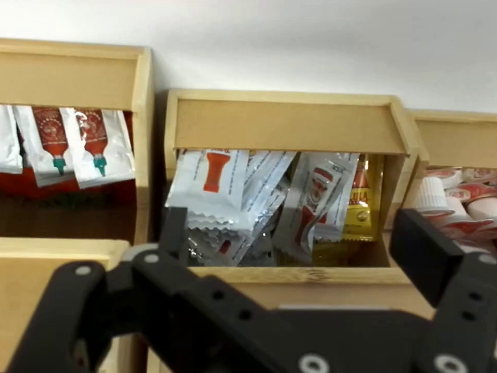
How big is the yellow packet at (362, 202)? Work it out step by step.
Actual size: about 6.5 cm
Edge pixels: (359, 240), (366, 154)
Size in the image = sqrt((366 - 359)^2 + (240 - 154)^2) = 86 px
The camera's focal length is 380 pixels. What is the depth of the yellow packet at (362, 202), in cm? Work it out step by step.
Depth = focal length * actual size / size in the image = 380 * 6.5 / 86 = 28.7 cm
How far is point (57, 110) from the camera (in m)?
0.233
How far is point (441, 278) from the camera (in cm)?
12.6
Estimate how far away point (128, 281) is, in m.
0.112
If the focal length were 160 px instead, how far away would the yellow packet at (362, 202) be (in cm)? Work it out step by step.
Depth = focal length * actual size / size in the image = 160 * 6.5 / 86 = 12.1 cm
